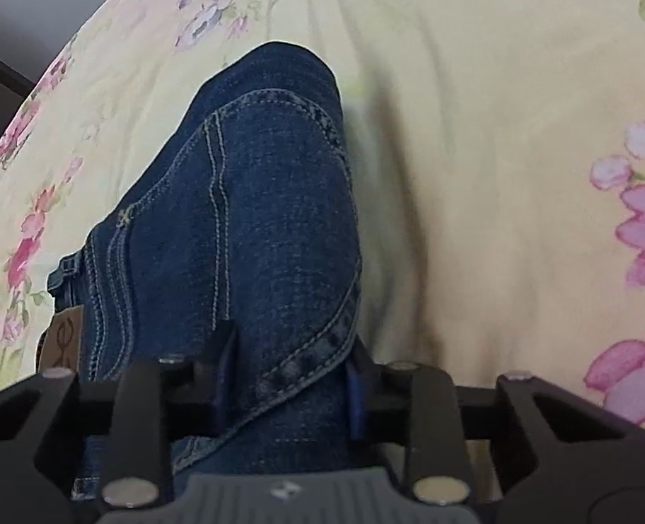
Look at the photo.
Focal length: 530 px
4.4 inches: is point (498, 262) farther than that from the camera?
yes

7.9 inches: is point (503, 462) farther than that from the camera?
no

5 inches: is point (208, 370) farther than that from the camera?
no

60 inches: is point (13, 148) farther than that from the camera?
no

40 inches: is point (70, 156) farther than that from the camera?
no

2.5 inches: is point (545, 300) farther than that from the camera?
yes

